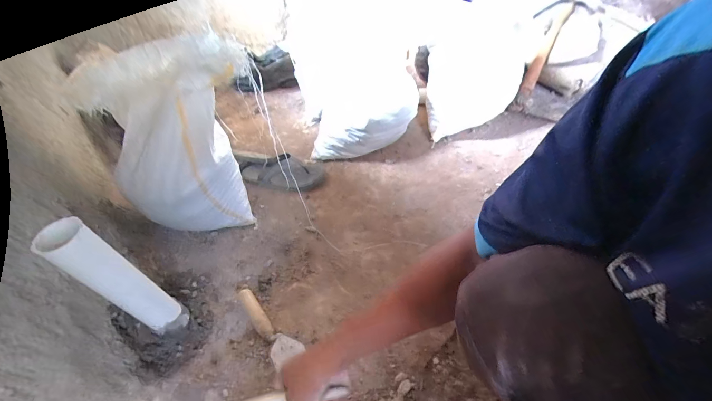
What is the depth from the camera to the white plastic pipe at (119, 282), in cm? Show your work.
Opposite edges: (43, 227), (188, 321)
True size parallel to the image plane: about 28.8 cm
Size in pixels = sqrt((188 - 43)^2 + (321 - 227)^2) = 173 px
Focal length: about 310 px
Distance = focal length * true size / size in pixels = 310 * 28.8 / 173 = 51.6 cm
